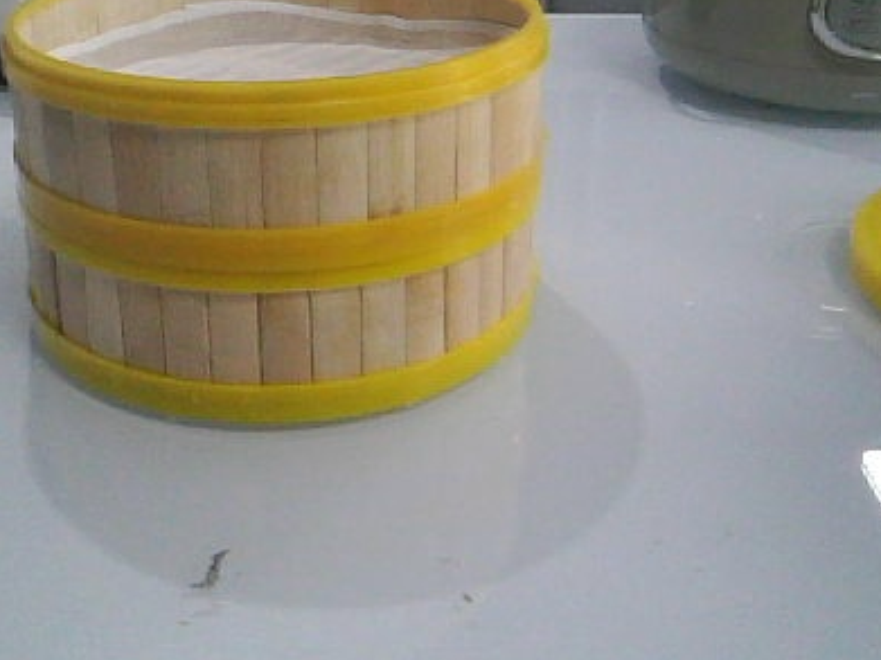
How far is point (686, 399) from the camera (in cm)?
42.2
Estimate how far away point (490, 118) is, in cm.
39.5
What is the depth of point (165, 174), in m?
0.37
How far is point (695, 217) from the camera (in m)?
0.57
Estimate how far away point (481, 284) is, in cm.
41.8
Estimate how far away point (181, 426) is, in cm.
40.6
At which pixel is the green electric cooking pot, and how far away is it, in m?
(825, 3), 0.642 m
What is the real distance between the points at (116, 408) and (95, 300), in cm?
4.3
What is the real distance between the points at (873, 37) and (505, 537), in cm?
43.2
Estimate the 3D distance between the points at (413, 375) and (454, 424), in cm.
2.4
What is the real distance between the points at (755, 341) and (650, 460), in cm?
10.5
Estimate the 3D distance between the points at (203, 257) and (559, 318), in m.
0.17
